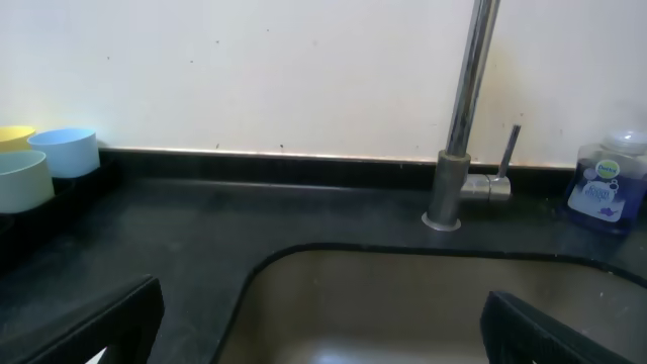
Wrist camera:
(1) Of point (505, 283) and point (118, 114), which sits deeper in the scene?
Solution: point (118, 114)
(2) What depth would a depth sensor at the camera report for point (264, 34)? A rough figure will do.
Solution: approximately 45 centimetres
(3) Looking at this photo, what's the depth of point (67, 269)? A rough figure will do.
Solution: approximately 35 centimetres
